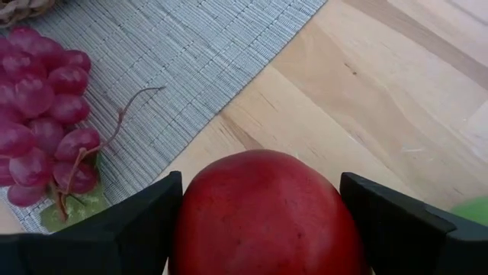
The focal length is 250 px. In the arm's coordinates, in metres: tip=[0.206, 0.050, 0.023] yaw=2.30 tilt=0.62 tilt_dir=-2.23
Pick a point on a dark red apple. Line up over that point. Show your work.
Dark red apple: pixel (267, 214)
Spot straight below the gripper: (266, 180)
Error right in the image: about 0.001 m
Error up in the image: about -0.013 m
Image right, in the arm's axes = (cos(yaw), sin(yaw)) = (cos(2.30), sin(2.30)) = (-0.666, 0.746)
Image up, in the arm's axes = (-sin(yaw), cos(yaw)) = (-0.746, -0.666)
Move = error right * image right + error up * image up = 0.001 * (-0.666, 0.746) + (-0.013) * (-0.746, -0.666) = (0.009, 0.009) m
Goal = tip + move = (0.206, 0.050) + (0.009, 0.009) = (0.215, 0.059) m
Length of the move = sqrt(0.009^2 + 0.009^2) = 0.013 m
Already lined up (within 0.02 m)? 0.013 < 0.02, so yes
